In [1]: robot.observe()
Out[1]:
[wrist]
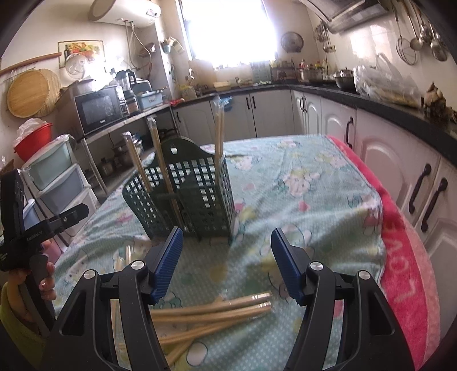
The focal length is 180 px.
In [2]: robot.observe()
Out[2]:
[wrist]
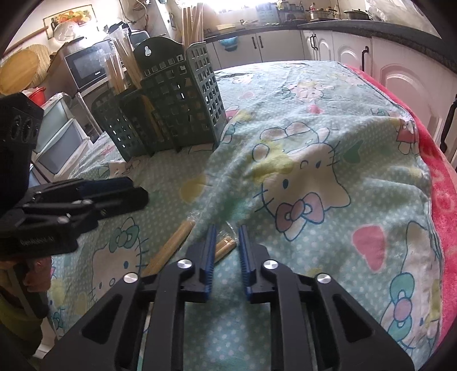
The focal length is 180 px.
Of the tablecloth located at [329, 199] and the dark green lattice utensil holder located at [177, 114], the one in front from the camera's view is the tablecloth.
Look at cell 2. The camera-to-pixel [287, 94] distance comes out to 25.4 centimetres.
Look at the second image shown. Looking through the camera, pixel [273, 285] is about 6.8 centimetres away.
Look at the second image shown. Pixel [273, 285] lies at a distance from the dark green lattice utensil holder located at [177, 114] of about 19.0 centimetres.
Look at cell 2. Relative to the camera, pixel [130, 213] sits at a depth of 16.9 centimetres.
